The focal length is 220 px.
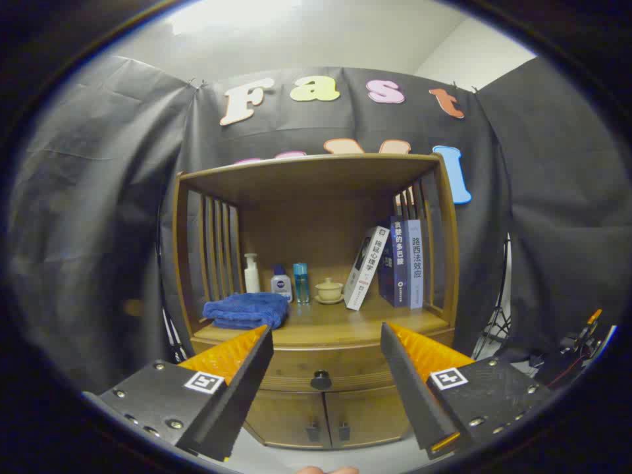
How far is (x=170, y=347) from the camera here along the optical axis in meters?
0.653

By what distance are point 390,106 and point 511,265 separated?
112.4 centimetres

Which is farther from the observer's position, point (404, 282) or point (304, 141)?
point (304, 141)

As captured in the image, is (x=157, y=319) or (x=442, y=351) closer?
(x=442, y=351)

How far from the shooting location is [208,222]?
1.757 ft

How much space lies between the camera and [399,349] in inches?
3.74

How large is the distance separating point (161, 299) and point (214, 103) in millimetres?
1137

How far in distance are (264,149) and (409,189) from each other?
23.57 inches

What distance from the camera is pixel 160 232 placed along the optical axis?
2.371ft

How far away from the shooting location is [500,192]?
75.2cm

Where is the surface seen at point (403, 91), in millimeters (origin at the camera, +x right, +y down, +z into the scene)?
(441, -896, 812)

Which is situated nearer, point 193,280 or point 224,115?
point 193,280

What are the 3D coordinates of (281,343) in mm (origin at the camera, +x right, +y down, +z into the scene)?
(-68, 227, 356)

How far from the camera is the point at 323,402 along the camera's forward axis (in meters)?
0.319

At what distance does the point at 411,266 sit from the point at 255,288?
46.7 centimetres

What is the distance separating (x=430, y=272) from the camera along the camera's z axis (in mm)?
447

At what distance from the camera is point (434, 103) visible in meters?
0.799
